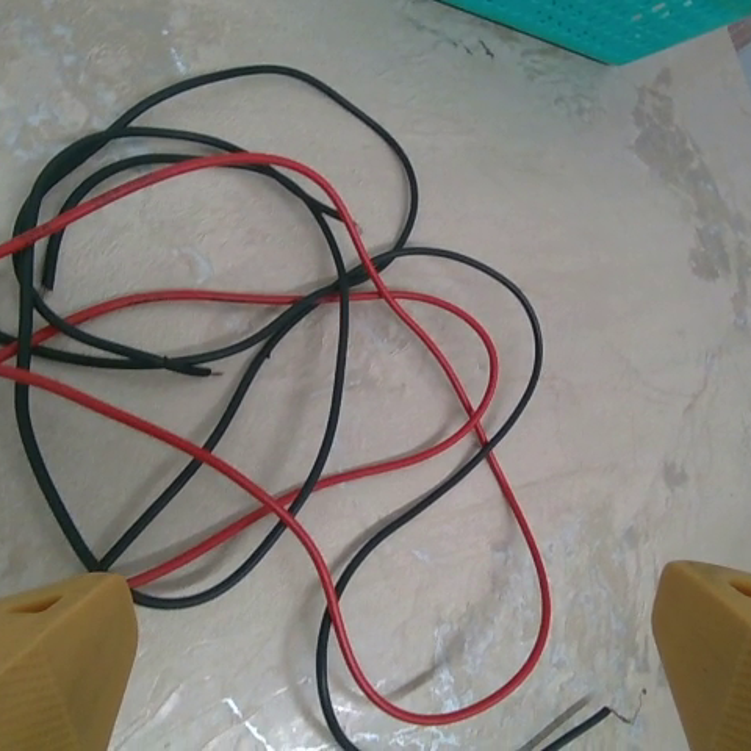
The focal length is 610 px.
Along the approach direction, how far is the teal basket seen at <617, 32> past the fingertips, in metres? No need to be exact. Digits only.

0.34

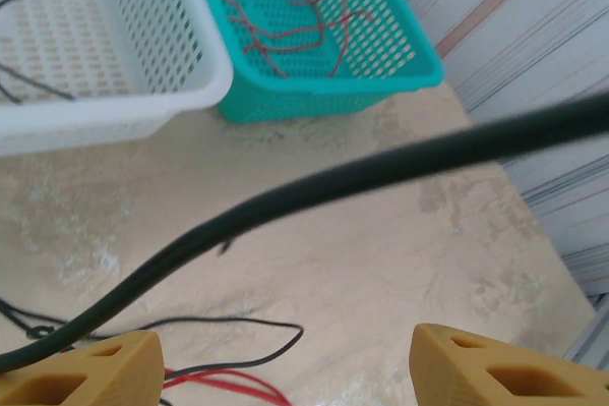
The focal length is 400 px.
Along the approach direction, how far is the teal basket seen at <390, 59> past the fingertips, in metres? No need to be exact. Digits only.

0.43

